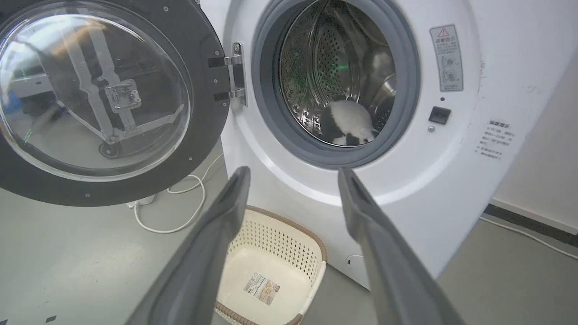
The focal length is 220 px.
the spot at pixel 368,81 z-depth	70.8 centimeters
the dark skirting at 530,225 depth value	69.2 centimeters
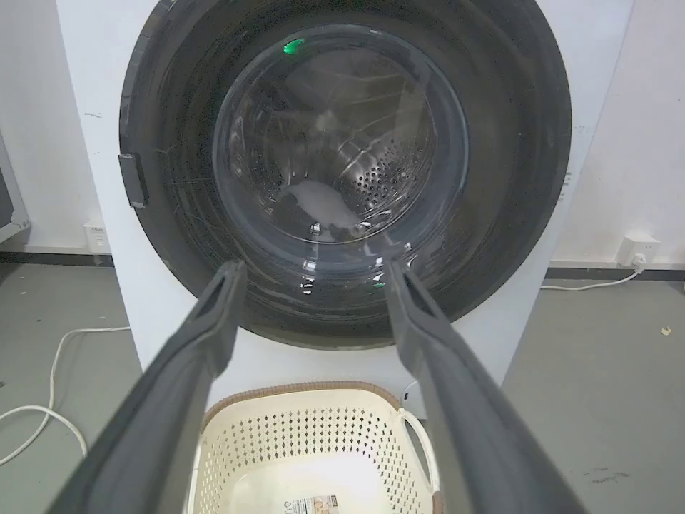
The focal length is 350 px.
the door at 342,171 z-depth	47.7 centimeters
the spot at pixel 263,305 depth value	47.0 centimeters
